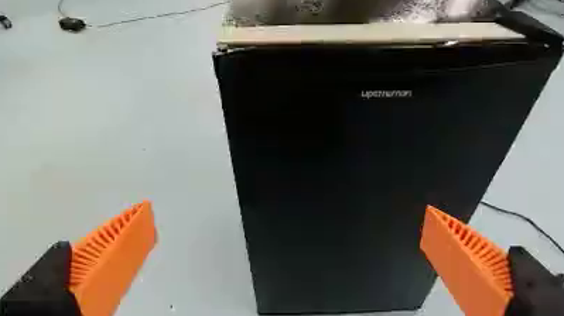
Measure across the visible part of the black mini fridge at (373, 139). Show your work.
Actual size: about 45.7 cm
Endpoints: (228, 142), (516, 137)
Apparent size = sqrt((516 - 228)^2 + (142 - 137)^2) = 288 px
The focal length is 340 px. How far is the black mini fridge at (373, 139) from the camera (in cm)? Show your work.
Depth = focal length * actual size / apparent size = 340 * 45.7 / 288 = 54.0 cm
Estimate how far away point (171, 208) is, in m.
1.20
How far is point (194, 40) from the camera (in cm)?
229.0
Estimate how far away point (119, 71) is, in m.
1.96
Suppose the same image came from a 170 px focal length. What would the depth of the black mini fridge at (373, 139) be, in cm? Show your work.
Depth = focal length * actual size / apparent size = 170 * 45.7 / 288 = 27.0 cm
